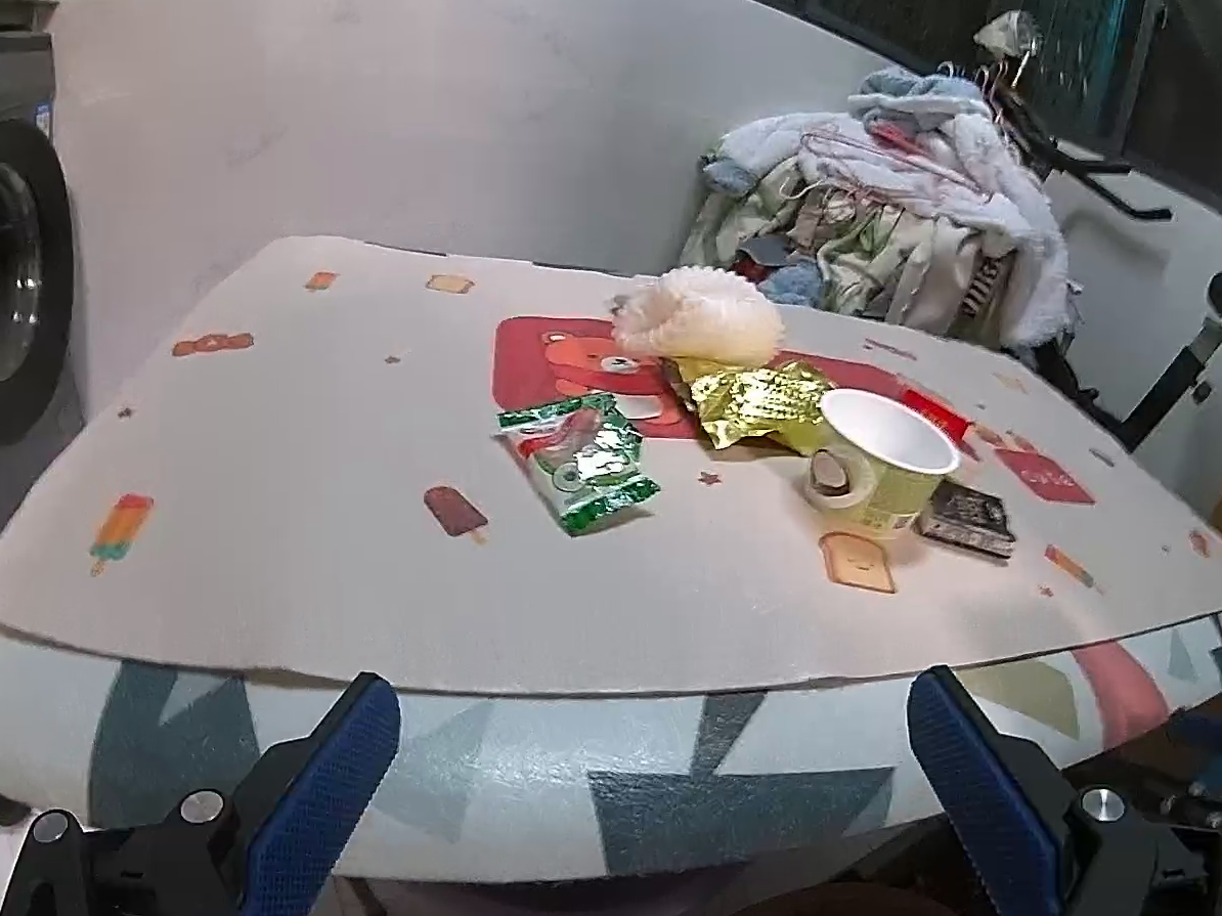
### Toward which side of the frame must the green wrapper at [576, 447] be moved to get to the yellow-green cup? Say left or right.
Right.

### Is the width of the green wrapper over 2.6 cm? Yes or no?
Yes.

